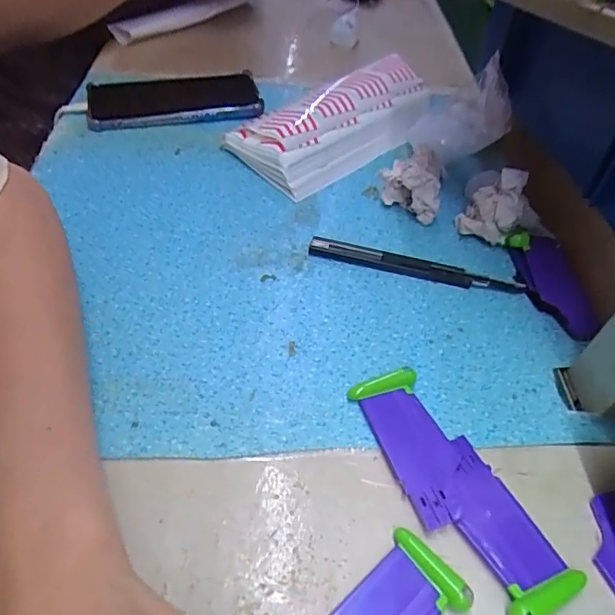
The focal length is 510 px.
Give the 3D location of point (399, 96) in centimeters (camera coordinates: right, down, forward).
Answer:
(9.2, -21.2, 50.7)

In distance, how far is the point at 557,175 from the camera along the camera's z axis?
444mm

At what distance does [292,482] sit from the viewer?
0.891ft

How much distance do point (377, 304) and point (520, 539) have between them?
169 millimetres

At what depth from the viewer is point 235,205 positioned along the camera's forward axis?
1.366ft

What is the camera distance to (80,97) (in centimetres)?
49.0

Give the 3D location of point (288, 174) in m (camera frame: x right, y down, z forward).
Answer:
(-0.016, -0.111, 0.420)

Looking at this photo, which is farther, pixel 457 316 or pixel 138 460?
pixel 457 316

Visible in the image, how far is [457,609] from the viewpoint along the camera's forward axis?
0.236 metres

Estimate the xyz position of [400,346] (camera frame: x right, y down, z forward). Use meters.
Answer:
(0.062, 0.026, 0.338)

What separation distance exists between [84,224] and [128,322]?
4.25 inches

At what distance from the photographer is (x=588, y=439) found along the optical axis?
30.2 centimetres

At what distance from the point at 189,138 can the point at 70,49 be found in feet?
0.819

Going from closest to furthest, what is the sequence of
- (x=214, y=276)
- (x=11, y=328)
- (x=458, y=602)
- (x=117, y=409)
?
(x=458, y=602) → (x=11, y=328) → (x=117, y=409) → (x=214, y=276)

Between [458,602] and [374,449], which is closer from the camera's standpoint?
[458,602]

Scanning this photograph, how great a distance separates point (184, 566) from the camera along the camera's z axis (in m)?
0.244

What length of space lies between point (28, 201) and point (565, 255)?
374 mm

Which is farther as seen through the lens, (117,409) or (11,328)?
(117,409)

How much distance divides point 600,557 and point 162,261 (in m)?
0.323

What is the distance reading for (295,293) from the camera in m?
0.361

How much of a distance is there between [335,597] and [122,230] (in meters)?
0.293

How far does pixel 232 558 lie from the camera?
0.814 ft

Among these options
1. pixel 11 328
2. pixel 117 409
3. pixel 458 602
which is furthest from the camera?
pixel 117 409
